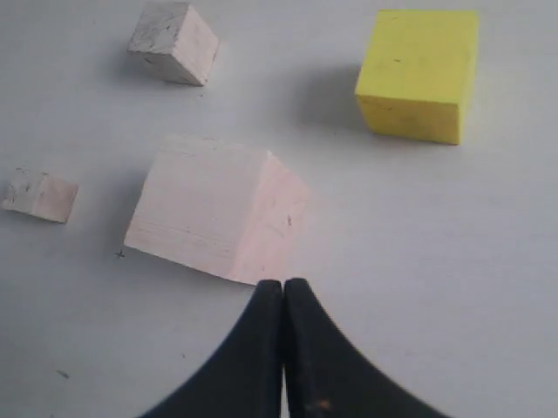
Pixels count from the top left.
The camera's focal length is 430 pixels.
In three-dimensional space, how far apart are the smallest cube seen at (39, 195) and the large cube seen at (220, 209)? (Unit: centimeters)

21.2

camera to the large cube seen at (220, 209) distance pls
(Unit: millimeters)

256

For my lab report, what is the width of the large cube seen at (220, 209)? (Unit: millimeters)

78

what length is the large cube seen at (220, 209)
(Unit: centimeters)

10.9

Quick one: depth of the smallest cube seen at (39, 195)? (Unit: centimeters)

37.7

